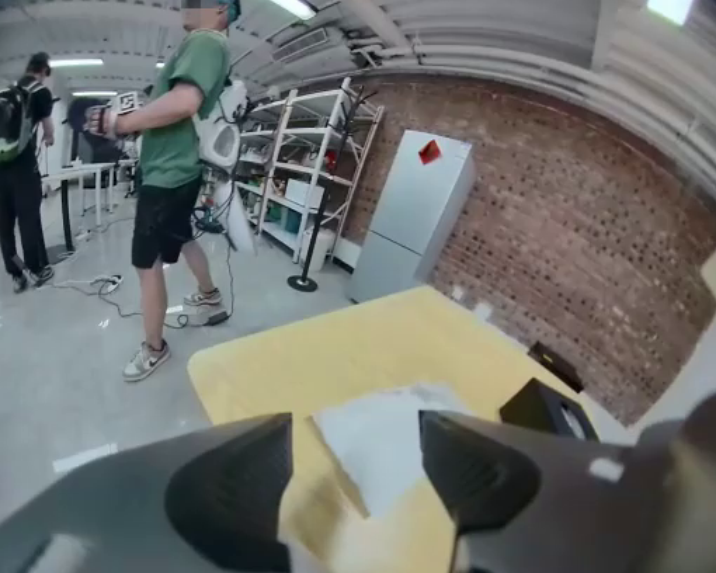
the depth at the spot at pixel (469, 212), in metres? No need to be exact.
The depth is 1.79 metres.
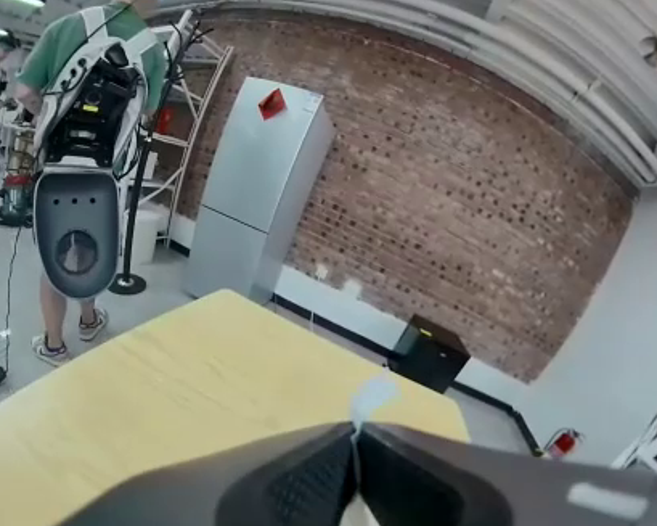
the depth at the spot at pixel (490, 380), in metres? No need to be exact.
The depth is 1.78 metres.
